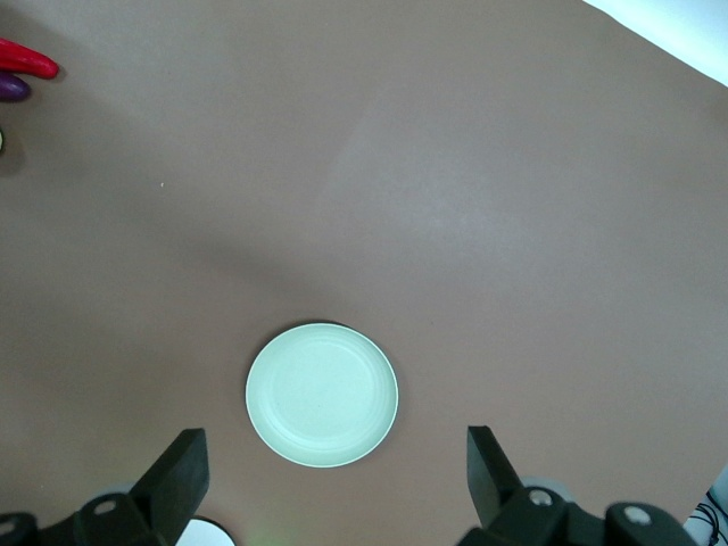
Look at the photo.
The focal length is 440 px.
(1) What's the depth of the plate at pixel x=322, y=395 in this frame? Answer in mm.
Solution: 663mm
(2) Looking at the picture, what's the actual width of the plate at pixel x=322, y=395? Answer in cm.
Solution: 22.3cm
